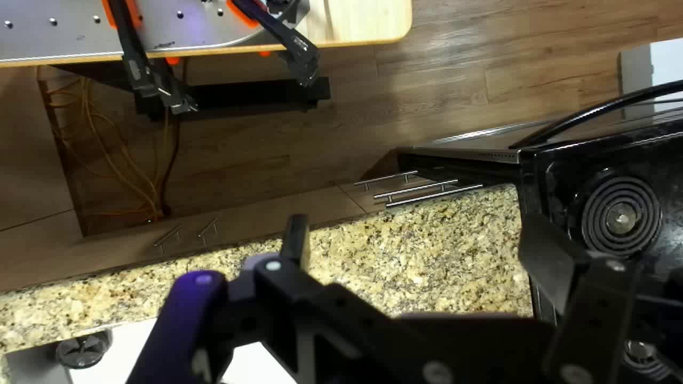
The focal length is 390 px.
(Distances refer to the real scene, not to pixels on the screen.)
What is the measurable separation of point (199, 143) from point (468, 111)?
1023 millimetres

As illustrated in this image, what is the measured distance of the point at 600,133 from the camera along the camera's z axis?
2.230 feet

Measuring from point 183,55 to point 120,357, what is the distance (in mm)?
682

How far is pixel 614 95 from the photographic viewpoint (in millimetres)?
1609

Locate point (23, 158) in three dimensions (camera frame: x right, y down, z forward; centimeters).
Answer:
(-90.9, -9.9, 111.3)

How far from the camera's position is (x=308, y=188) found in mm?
1486

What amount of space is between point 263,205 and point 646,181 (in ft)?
3.12

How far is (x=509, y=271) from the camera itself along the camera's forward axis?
72.3 centimetres

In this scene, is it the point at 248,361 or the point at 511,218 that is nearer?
the point at 511,218

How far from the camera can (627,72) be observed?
1.56 meters

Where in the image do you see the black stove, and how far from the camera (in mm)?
[576,166], 654 mm

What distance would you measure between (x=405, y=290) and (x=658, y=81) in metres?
1.44

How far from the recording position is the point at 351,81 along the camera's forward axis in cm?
146.0

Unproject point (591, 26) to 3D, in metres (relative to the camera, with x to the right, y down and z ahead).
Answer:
(0.978, -0.656, 1.548)

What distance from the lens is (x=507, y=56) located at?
152.1 centimetres

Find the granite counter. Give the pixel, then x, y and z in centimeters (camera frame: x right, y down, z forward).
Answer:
(426, 250), at (14.7, 10.4, 69.7)

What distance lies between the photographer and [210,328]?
0.309 ft

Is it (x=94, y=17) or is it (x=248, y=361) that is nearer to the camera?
(x=94, y=17)

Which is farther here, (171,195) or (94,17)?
(171,195)
